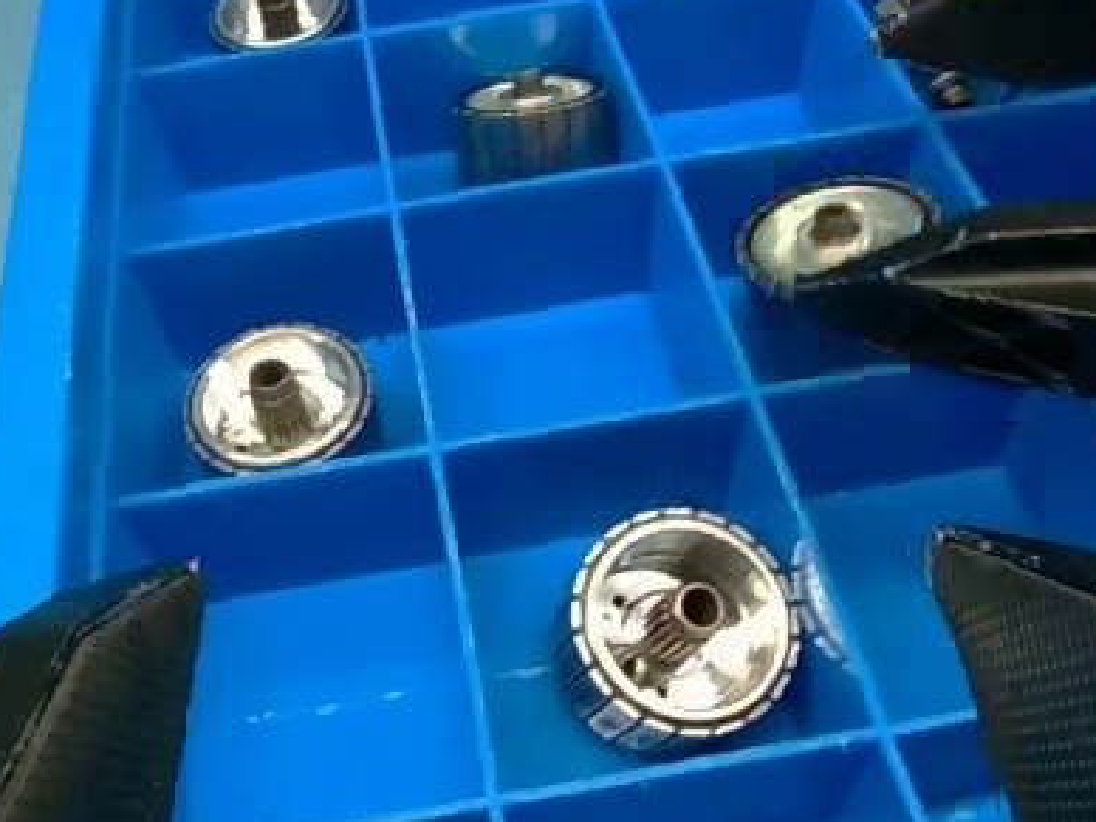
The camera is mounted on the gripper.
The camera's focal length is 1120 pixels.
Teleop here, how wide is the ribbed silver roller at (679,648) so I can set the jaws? About 3.5 cm across.
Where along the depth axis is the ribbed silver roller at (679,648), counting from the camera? Roughly 17.1 cm from the viewpoint.
